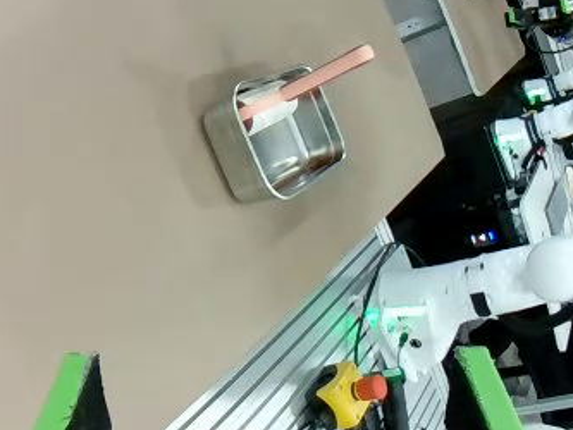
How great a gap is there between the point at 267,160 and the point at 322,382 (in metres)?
0.406

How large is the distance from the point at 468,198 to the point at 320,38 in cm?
150.6

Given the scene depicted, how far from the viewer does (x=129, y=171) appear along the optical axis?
54.2cm

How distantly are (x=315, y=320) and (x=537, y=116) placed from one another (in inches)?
56.78

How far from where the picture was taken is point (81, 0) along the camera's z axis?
0.535 meters

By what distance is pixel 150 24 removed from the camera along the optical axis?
60.6 centimetres

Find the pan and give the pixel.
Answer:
(274, 136)

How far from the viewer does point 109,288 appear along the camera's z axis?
0.494 meters

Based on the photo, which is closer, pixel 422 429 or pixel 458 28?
pixel 422 429

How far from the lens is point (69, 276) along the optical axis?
1.526ft

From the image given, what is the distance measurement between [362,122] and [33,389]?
652mm

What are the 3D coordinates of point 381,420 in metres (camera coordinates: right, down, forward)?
(0.162, 0.350, 1.017)

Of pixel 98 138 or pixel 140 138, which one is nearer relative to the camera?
pixel 98 138

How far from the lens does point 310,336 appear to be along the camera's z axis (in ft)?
3.153

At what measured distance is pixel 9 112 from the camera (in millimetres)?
450

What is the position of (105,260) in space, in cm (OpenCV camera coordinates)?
(-14.8, 3.8, 49.8)

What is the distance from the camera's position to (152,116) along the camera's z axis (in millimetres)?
578

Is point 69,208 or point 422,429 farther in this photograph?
point 422,429
